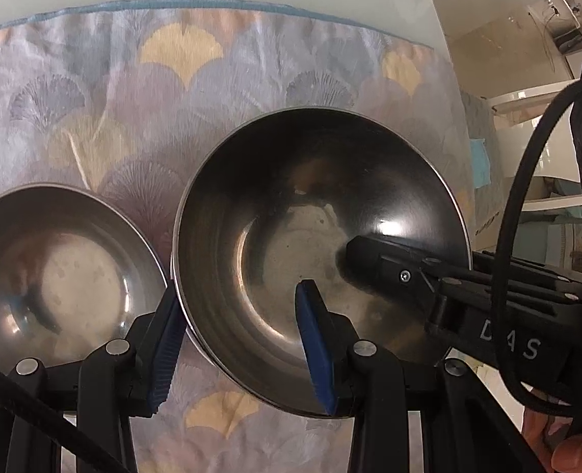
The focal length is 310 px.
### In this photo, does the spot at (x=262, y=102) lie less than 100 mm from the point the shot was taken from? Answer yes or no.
No.

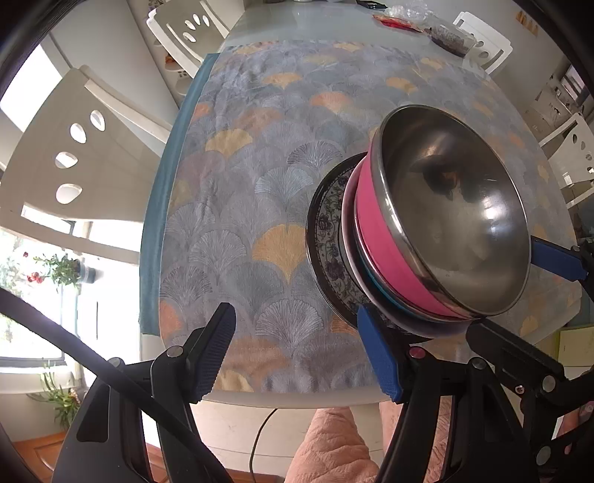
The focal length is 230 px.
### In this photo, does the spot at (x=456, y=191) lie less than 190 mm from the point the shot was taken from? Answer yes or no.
Yes.

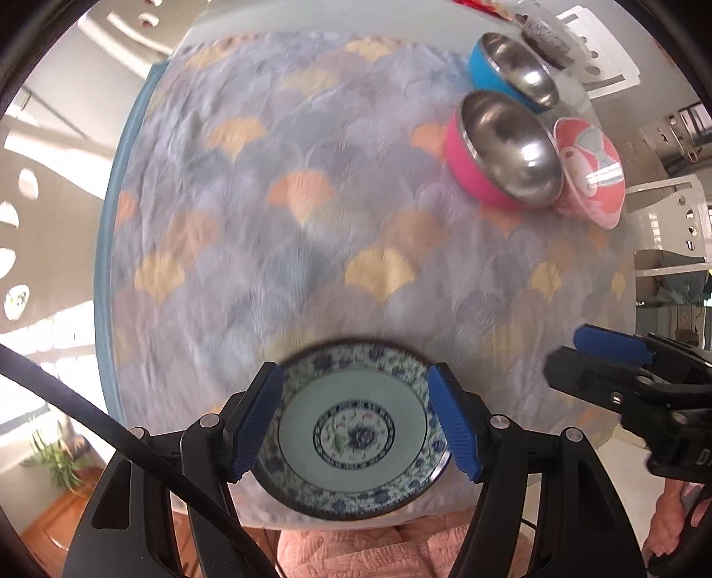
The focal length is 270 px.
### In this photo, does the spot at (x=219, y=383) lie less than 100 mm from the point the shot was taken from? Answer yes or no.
No.

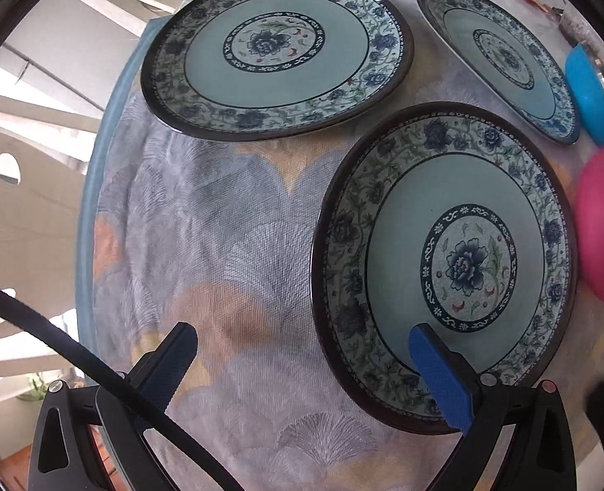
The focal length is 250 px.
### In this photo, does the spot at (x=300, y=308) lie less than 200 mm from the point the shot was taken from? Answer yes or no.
Yes.

